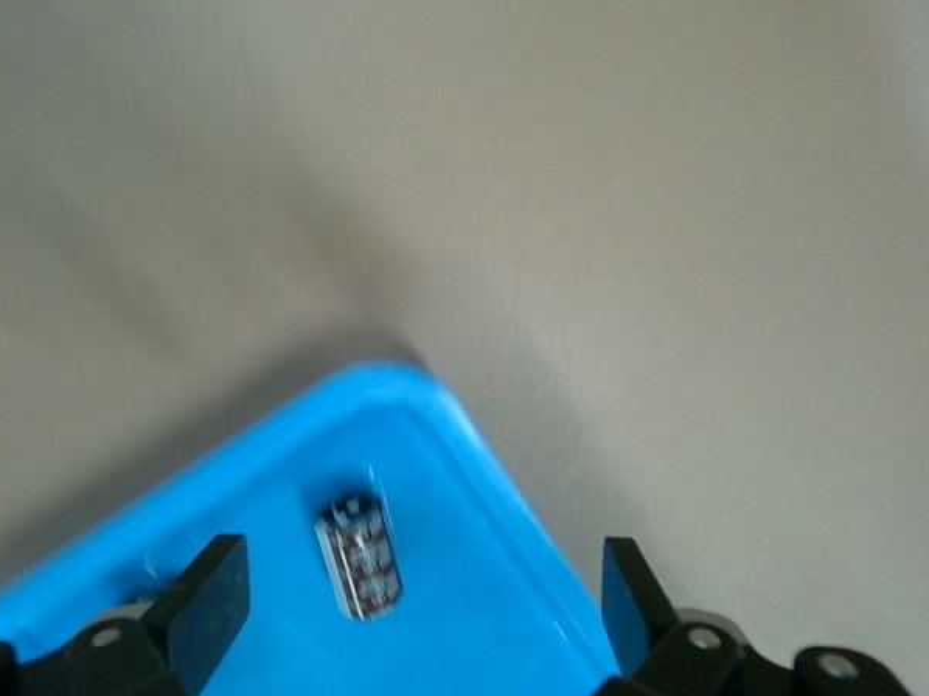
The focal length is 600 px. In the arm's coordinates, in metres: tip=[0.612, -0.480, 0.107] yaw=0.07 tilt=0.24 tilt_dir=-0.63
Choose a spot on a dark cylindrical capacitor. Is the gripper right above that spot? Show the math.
Dark cylindrical capacitor: pixel (353, 530)
Where the gripper would land: (395, 428)
Error right in the picture ≈ -0.021 m
Error up in the picture ≈ -0.035 m
Picture right, in the arm's axes = (cos(yaw), sin(yaw)) = (cos(0.07), sin(0.07)) = (0.998, 0.070)
Picture up, in the arm's axes = (-sin(yaw), cos(yaw)) = (-0.070, 0.998)
Move = error right * picture right + error up * picture up = -0.021 * (0.998, 0.070) + (-0.035) * (-0.070, 0.998) = (-0.019, -0.036) m
Goal = tip + move = (0.612, -0.480) + (-0.019, -0.036) = (0.593, -0.516) m
Length of the move = sqrt((-0.019)^2 + (-0.036)^2) = 0.041 m
Lined up (within 0.02 m)? 0.041 >= 0.02, so no
